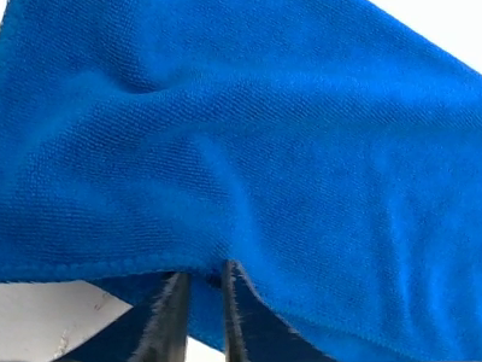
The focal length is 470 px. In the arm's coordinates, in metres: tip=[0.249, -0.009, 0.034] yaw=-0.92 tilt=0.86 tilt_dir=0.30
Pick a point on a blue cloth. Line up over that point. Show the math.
Blue cloth: at (189, 103)
Going straight down, the gripper lands at: (196, 262)
Offset right in the picture ≈ -0.003 m
Offset up in the picture ≈ 0.052 m
Picture right, in the arm's axes = (cos(yaw), sin(yaw)) = (cos(-0.92), sin(-0.92)) = (0.606, -0.796)
Picture up, in the arm's axes = (-sin(yaw), cos(yaw)) = (0.796, 0.606)
Move = offset right × picture right + offset up × picture up = -0.003 × (0.606, -0.796) + 0.052 × (0.796, 0.606) = (0.040, 0.034) m
Target = tip + move = (0.249, -0.009) + (0.040, 0.034) = (0.289, 0.025) m
Distance to move = √(0.040² + 0.034²) = 0.052 m
Lined up to begin with (within 0.02 m)? 0.052 ≥ 0.02, so no
